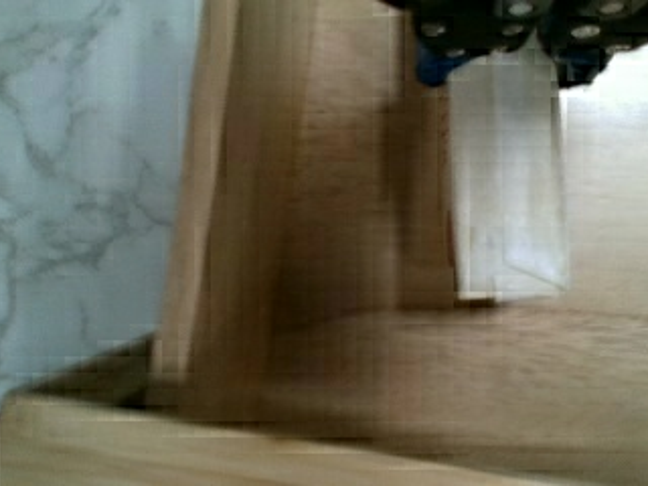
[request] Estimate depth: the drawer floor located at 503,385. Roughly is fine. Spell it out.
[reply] Two hundred fifteen millimetres
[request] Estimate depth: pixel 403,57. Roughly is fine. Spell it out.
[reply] Two hundred eighteen millimetres
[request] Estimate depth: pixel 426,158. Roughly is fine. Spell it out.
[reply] Two hundred eighteen millimetres
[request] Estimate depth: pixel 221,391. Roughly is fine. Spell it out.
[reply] One hundred seventy-six millimetres
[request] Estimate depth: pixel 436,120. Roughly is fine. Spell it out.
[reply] Two hundred seventeen millimetres
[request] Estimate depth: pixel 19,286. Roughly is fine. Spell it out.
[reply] Two hundred seventy-five millimetres
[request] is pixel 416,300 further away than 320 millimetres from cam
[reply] No
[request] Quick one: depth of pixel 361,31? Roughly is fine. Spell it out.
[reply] Two hundred nineteen millimetres
